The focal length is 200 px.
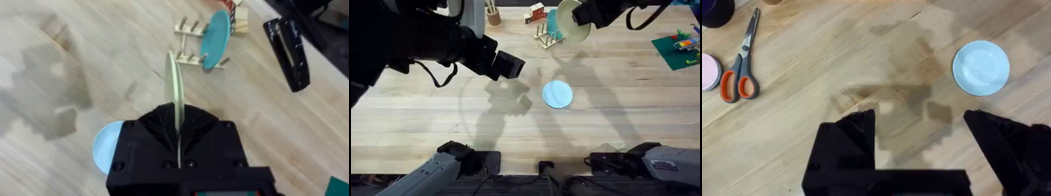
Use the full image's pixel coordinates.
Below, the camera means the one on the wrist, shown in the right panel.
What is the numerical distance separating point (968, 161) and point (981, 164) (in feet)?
0.09

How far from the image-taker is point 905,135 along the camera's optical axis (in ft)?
1.36

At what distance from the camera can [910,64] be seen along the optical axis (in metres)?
0.42

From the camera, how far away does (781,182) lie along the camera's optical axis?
41.7cm

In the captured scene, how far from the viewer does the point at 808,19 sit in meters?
0.43

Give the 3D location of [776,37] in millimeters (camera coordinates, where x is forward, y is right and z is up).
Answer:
(430, -213, 136)

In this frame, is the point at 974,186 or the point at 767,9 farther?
the point at 767,9

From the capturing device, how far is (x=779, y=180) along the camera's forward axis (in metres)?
0.42

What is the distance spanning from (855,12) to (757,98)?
11.01 inches

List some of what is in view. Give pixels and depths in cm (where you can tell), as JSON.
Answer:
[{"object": "small pink dish", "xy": [708, 72]}, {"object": "blue plate", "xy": [981, 68], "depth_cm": 41.1}]

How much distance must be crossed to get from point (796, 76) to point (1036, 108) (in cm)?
50.6

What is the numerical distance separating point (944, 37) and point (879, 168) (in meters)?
0.31

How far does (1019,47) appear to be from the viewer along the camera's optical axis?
0.41 metres

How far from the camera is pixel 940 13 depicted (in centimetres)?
42.2

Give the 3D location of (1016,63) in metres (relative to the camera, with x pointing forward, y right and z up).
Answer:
(0.414, 0.295, 0.076)

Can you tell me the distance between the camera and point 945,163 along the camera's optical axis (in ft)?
1.34
